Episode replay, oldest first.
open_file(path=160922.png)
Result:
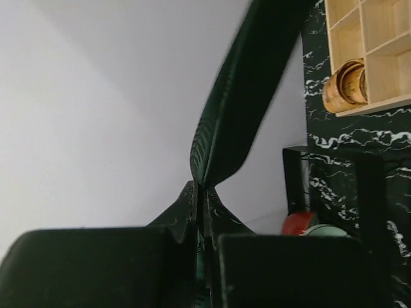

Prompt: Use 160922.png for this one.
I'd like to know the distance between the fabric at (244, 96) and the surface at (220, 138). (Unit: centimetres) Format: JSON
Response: {"answer_cm": 2.3}

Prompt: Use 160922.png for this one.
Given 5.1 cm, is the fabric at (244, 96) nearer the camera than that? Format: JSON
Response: {"answer": false}

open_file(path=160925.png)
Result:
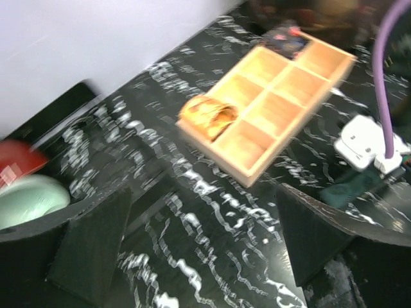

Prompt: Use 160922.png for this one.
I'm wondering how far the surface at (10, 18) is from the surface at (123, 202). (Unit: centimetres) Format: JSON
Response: {"answer_cm": 46.8}

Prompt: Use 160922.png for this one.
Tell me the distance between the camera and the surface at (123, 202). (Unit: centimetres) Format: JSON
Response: {"answer_cm": 60.6}

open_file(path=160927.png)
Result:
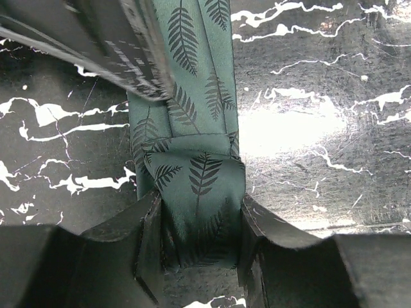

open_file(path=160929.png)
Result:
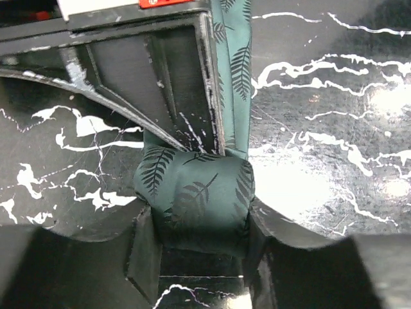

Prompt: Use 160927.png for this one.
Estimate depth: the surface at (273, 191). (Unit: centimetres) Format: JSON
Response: {"answer_cm": 15.6}

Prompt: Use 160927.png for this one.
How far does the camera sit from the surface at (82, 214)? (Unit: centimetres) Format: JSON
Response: {"answer_cm": 15.7}

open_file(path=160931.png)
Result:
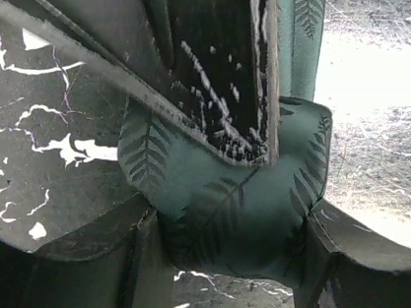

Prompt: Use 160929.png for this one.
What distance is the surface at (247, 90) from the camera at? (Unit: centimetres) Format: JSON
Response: {"answer_cm": 14.9}

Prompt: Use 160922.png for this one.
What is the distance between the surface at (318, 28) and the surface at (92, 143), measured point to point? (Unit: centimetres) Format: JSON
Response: {"answer_cm": 57.7}

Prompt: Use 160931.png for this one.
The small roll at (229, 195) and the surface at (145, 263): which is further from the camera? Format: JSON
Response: {"answer": "small roll at (229, 195)"}

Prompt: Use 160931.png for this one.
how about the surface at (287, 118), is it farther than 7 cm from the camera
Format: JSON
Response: {"answer": true}

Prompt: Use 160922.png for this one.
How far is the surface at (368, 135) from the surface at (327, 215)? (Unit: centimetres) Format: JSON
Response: {"answer_cm": 23.9}

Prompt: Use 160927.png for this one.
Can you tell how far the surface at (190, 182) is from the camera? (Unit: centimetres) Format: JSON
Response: {"answer_cm": 12.2}

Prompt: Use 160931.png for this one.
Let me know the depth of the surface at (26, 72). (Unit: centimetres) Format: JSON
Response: {"answer_cm": 15.5}

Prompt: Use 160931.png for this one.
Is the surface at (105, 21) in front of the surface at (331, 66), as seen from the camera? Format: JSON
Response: {"answer": true}

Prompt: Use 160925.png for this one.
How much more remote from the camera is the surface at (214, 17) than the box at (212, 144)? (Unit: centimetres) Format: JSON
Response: {"answer_cm": 21.3}

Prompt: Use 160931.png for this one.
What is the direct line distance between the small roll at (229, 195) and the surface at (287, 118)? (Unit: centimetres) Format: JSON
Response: {"answer_cm": 2.5}

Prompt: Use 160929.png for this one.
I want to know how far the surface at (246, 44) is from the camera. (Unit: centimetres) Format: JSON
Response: {"answer_cm": 15.0}

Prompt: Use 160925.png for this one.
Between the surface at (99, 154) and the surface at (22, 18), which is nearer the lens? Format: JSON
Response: {"answer": "surface at (22, 18)"}

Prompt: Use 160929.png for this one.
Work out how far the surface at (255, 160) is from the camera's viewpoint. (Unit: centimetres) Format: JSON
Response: {"answer_cm": 16.2}

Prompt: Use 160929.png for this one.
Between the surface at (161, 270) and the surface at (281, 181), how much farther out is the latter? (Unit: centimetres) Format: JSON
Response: {"answer_cm": 5.4}

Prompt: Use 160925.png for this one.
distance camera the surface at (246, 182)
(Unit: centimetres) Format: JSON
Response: {"answer_cm": 41.2}

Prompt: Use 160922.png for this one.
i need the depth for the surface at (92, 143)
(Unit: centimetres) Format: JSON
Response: {"answer_cm": 58.0}

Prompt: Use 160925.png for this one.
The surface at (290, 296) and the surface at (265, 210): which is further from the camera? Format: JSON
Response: {"answer": "surface at (265, 210)"}

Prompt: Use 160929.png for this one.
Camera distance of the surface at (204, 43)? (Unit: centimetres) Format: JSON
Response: {"answer_cm": 8.9}

